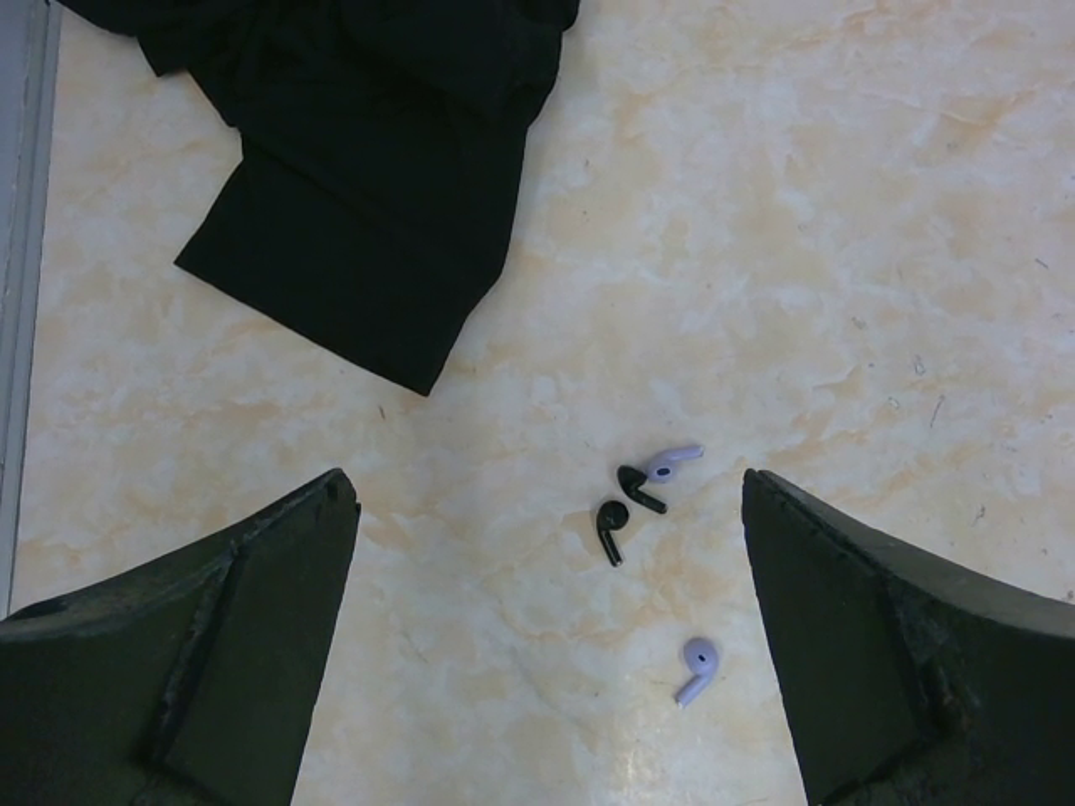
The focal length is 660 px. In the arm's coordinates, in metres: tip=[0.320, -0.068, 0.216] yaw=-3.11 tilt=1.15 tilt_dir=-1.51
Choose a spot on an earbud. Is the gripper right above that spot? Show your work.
Earbud: at (699, 654)
Going straight down, the gripper lands at: (586, 544)
Offset right in the picture ≈ 0.054 m
Offset up in the picture ≈ -0.053 m
Picture right, in the arm's axes = (cos(yaw), sin(yaw)) = (cos(-3.11), sin(-3.11)) = (-1.000, -0.032)
Picture up, in the arm's axes = (-sin(yaw), cos(yaw)) = (0.032, -1.000)
Move = offset right × picture right + offset up × picture up = 0.054 × (-1.000, -0.032) + (-0.053) × (0.032, -1.000) = (-0.056, 0.051) m
Target = tip + move = (0.320, -0.068) + (-0.056, 0.051) = (0.264, -0.017) m
Length of the move = √((-0.056)² + 0.051²) = 0.076 m
Lined up (within 0.02 m)? 0.076 ≥ 0.02, so no
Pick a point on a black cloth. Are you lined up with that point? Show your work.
Black cloth: at (360, 219)
Going straight down, the gripper lands at: (586, 544)
Offset right in the picture ≈ -0.122 m
Offset up in the picture ≈ 0.178 m
Picture right, in the arm's axes = (cos(yaw), sin(yaw)) = (cos(-3.11), sin(-3.11)) = (-1.000, -0.032)
Picture up, in the arm's axes = (-sin(yaw), cos(yaw)) = (0.032, -1.000)
Move = offset right × picture right + offset up × picture up = -0.122 × (-1.000, -0.032) + 0.178 × (0.032, -1.000) = (0.128, -0.174) m
Target = tip + move = (0.320, -0.068) + (0.128, -0.174) = (0.448, -0.242) m
Length of the move = √(0.128² + (-0.174)²) = 0.216 m
Lined up (within 0.02 m)? 0.216 ≥ 0.02, so no
